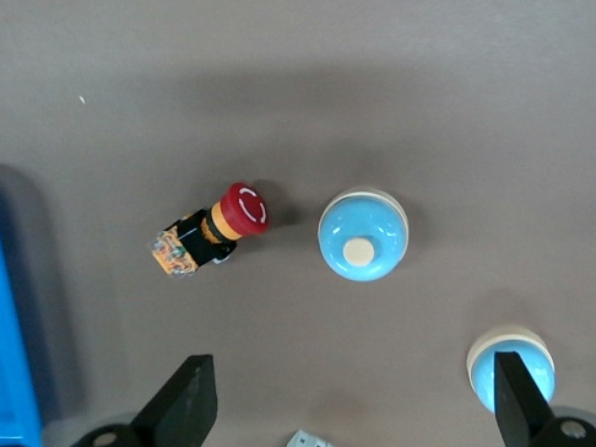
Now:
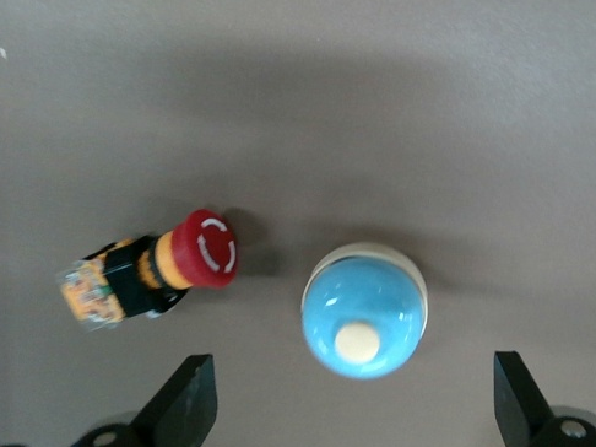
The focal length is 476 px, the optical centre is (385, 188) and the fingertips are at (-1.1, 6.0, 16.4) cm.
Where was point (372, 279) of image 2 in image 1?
[364, 209]
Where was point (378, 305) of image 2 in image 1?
[370, 226]
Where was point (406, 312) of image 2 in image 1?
[392, 229]
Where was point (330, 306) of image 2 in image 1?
[336, 232]
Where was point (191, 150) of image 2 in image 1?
[223, 144]
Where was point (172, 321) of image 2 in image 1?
[230, 266]
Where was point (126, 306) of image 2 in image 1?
[198, 258]
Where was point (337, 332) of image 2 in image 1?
[343, 246]
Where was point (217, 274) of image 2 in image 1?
[256, 224]
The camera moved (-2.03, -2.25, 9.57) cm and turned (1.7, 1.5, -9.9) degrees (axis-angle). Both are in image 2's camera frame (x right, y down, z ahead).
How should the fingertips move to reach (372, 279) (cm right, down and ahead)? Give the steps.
Match in image 1: (364, 209)
Lens distortion: small
Without the rotation = (364, 209) rotated by (-1.7, -1.5, 9.9) degrees = (347, 218)
Parallax in y = 218 - 279 = -61 px
Pixels from centre = 218 - 188 = 30 px
Depth = (focal length * move down - pixels from centre * move ahead) / parallax = (476 * (-2.25) - 30 * 9.57) / (-61) = (-1071 - 287.1) / (-61) = -1358.1 / (-61) = 22.3 cm
Right of the camera = (x - centre x) * depth / focal length = (372 - 385) * 22.3 / 476 = -0.6 cm
Down from the camera = (y - centre y) * depth / focal length = (279 - 188) * 22.3 / 476 = 4.3 cm
From the fingertips = (right, down, depth) - fingertips = (-0.6, 4.3, 22.3) - (-1.1, 6.0, 16.4) = (0.5, -1.7, 5.9) cm
If I closed now, would that point be between the fingertips? no
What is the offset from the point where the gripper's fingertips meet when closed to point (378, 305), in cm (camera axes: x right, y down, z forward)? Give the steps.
Match in image 1: (370, 226)
Lens distortion: small
Without the rotation = (370, 226) rotated by (-1.7, -1.5, 9.9) degrees = (350, 236)
Parallax in y = 236 - 305 = -69 px
Pixels from centre = 236 - 188 = 48 px
Depth = (focal length * move down - pixels from centre * move ahead) / parallax = (476 * (-2.25) - 48 * 9.57) / (-69) = (-1071 - 459.36) / (-69) = -1530.36 / (-69) = 22.2 cm
Right of the camera = (x - centre x) * depth / focal length = (378 - 385) * 22.2 / 476 = -0.3 cm
Down from the camera = (y - centre y) * depth / focal length = (305 - 188) * 22.2 / 476 = 5.5 cm
From the fingertips = (right, down, depth) - fingertips = (-0.3, 5.5, 22.2) - (-1.1, 6.0, 16.4) = (0.8, -0.5, 5.8) cm
If I closed now, would that point be between the fingertips? no
